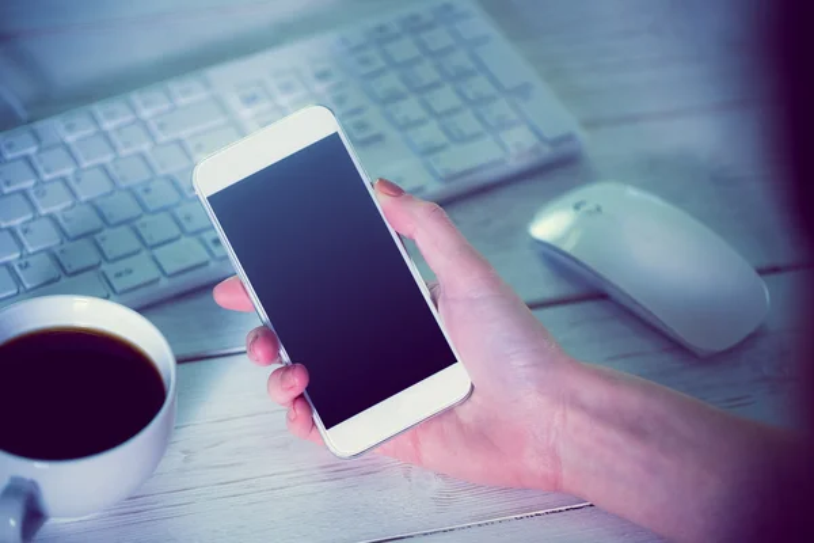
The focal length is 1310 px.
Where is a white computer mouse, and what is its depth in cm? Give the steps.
Position in the image: (654, 264)
Edges: (548, 204), (757, 323)
Span in the image = √((757 − 548)² + (323 − 204)²) = 241 px
True span ≈ 10.2 cm
Distance from the camera = focal length × true span / span in the image = 1310 × 10.2 / 241 = 55.4 cm
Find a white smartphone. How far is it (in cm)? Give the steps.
Position in the image: (331, 280)
Edges: (255, 133), (410, 426)
Span in the image = √((410 − 255)² + (426 − 133)²) = 331 px
True span ≈ 13.0 cm
Distance from the camera = focal length × true span / span in the image = 1310 × 13.0 / 331 = 51.5 cm
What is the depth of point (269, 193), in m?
0.511
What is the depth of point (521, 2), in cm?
67.9
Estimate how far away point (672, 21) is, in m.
0.677
